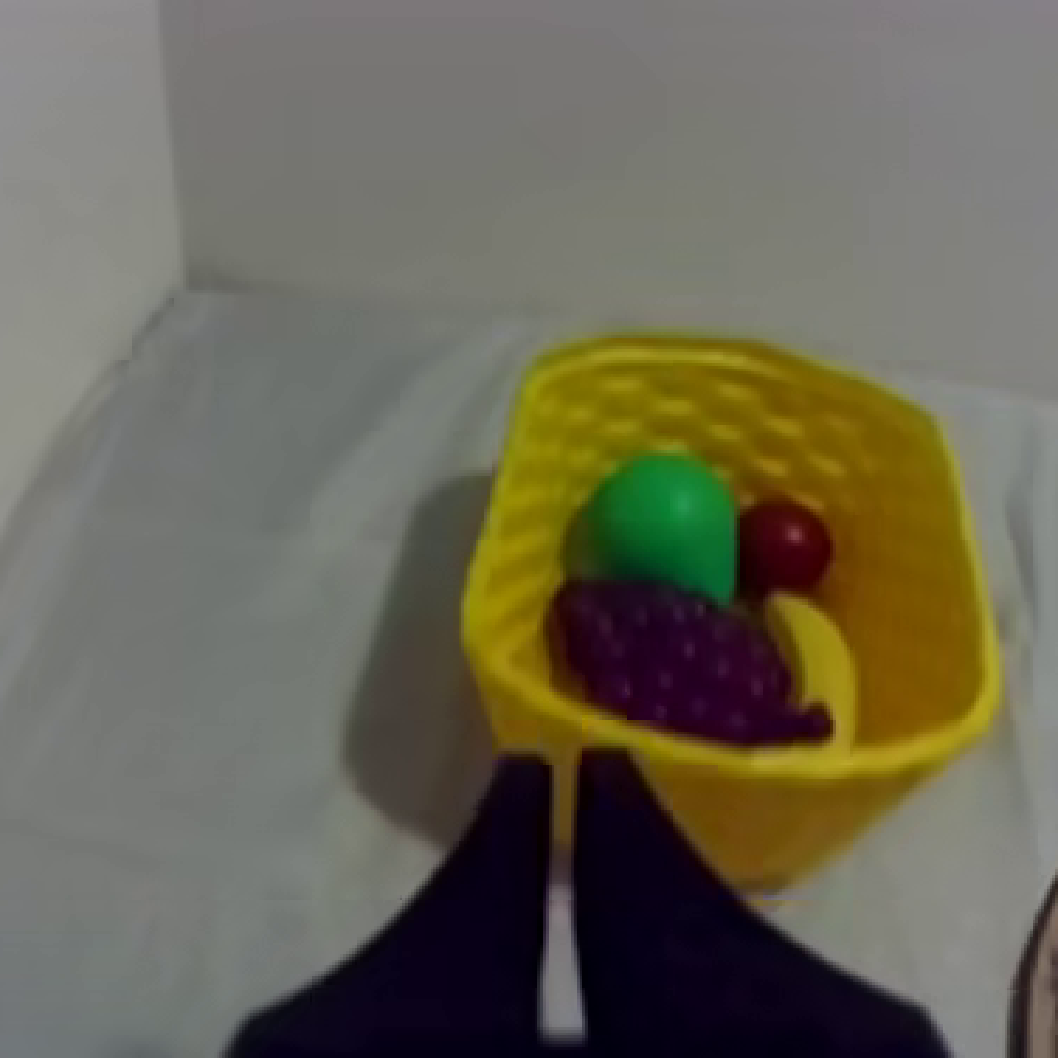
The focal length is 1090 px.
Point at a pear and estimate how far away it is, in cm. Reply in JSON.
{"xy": [657, 527], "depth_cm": 47.2}
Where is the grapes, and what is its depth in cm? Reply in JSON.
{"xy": [676, 662], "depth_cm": 40.9}
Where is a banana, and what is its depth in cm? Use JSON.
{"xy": [817, 654], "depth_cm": 47.0}
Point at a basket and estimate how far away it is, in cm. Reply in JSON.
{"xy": [876, 792], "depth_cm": 36.0}
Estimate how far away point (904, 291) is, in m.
0.65
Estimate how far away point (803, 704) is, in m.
0.43
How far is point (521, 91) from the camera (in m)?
0.63
